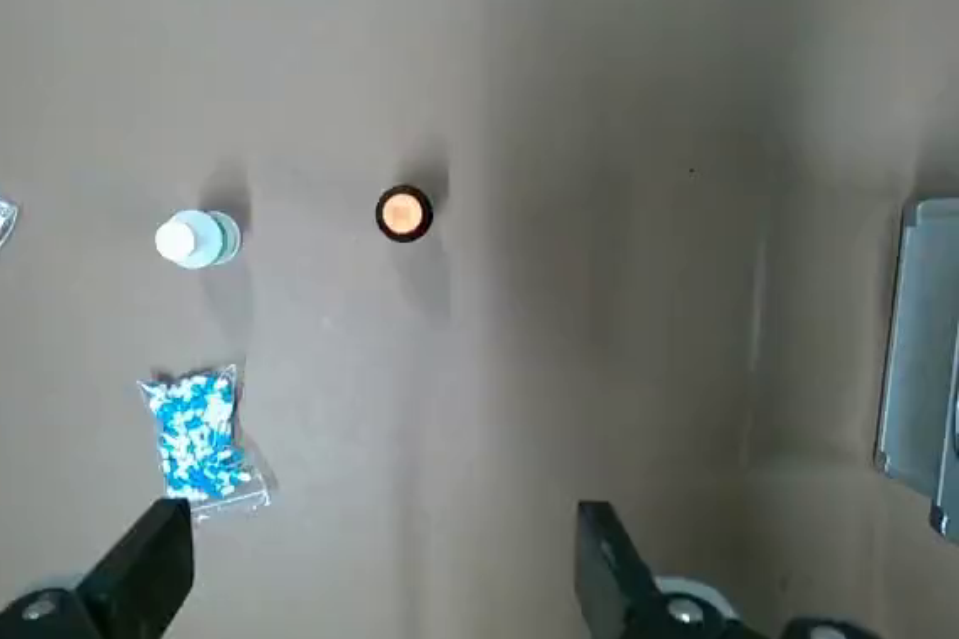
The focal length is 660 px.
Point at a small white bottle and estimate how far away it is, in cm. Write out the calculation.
Pixel: (196, 238)
Endpoints: (198, 211), (198, 268)
Size in the image = 268 − 211 = 57 px
True size ≈ 4.4 cm
Distance = focal length × true size ÷ size in the image = 660 × 4.4 ÷ 57 = 50.9 cm
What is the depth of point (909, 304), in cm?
56.3
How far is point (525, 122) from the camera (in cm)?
56.5
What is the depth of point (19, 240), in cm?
57.7
